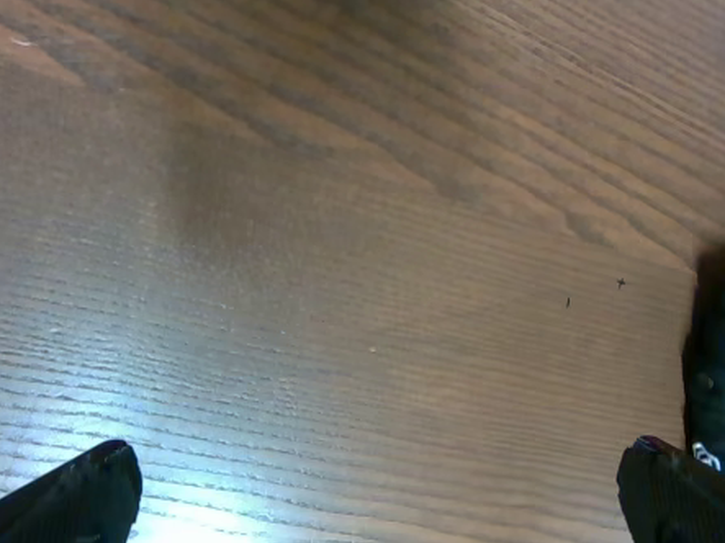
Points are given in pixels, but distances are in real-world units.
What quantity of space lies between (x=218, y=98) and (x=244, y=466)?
168mm

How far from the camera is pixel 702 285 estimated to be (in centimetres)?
32.4

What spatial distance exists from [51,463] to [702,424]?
345 mm

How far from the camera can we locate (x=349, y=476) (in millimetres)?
264

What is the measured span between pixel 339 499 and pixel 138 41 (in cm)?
22.9

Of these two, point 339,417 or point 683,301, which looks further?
point 683,301

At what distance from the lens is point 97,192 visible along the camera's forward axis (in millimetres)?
224

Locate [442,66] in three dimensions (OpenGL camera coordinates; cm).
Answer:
(4.0, 10.3, -26.5)

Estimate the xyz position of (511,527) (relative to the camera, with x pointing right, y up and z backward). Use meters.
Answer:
(0.085, -0.145, -0.295)

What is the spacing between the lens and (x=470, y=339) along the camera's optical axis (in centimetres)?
27.9

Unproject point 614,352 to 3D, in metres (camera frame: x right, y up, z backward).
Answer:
(0.149, -0.048, -0.307)

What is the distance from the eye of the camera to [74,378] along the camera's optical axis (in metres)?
0.226

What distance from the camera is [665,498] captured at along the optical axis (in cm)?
7.9

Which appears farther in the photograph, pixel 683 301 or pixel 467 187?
pixel 683 301

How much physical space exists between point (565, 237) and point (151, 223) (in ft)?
0.698

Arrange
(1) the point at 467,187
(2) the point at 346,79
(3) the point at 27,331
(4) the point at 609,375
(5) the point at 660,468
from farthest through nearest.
(4) the point at 609,375 → (1) the point at 467,187 → (2) the point at 346,79 → (3) the point at 27,331 → (5) the point at 660,468

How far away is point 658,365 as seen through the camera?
0.318 metres

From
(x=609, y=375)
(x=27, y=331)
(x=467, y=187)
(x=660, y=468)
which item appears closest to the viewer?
(x=660, y=468)

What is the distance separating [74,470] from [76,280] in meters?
0.167

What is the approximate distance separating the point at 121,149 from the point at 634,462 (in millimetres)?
218

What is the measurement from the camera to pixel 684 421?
12.91 inches

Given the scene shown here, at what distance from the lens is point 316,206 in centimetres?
25.1

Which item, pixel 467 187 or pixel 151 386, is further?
pixel 467 187
